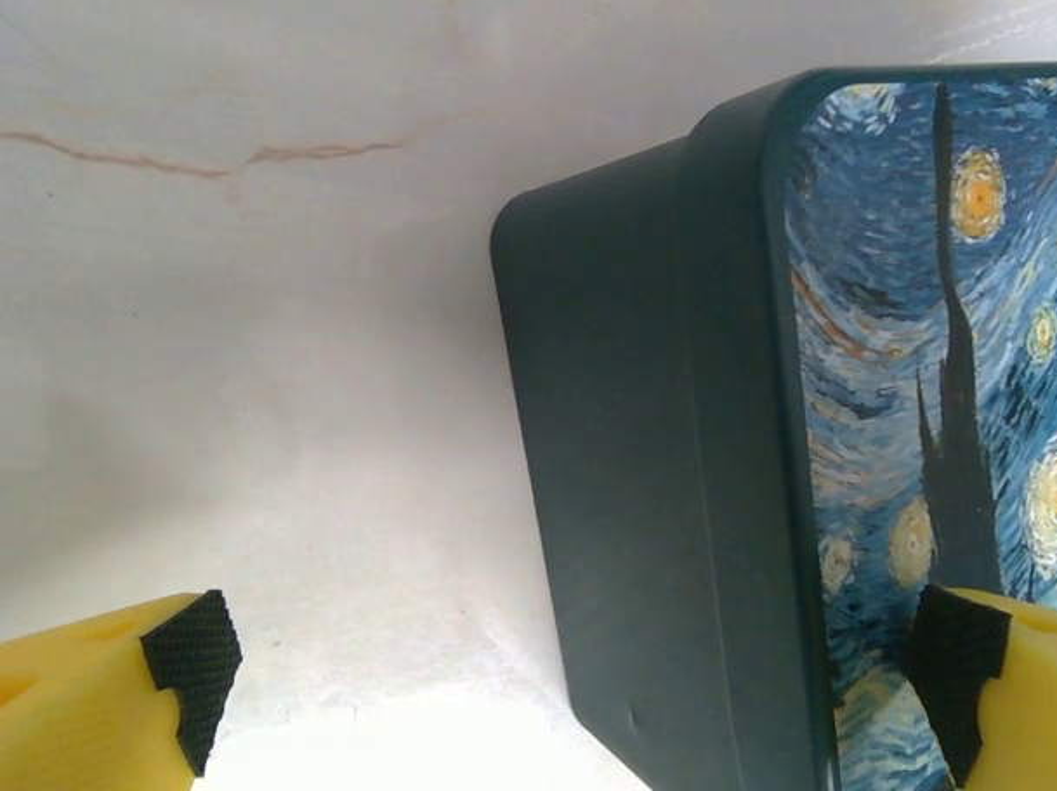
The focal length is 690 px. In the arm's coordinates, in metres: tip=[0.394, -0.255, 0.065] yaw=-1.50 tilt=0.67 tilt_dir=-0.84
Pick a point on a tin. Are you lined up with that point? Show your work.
Tin: pixel (677, 481)
Spot straight below the gripper: (434, 538)
Error right in the image ≈ 0.017 m
Error up in the image ≈ 0.019 m
Image right, in the arm's axes = (cos(yaw), sin(yaw)) = (cos(-1.50), sin(-1.50)) = (0.071, -0.997)
Image up, in the arm's axes = (-sin(yaw), cos(yaw)) = (0.997, 0.071)
Move = error right * image right + error up * image up = 0.017 * (0.071, -0.997) + 0.019 * (0.997, 0.071) = (0.020, -0.016) m
New position = tip + move = (0.394, -0.255) + (0.020, -0.016) = (0.414, -0.271) m
Length of the move = sqrt(0.020^2 + (-0.016)^2) = 0.026 m
Lined up (within 0.02 m)? 0.026 >= 0.02, so no
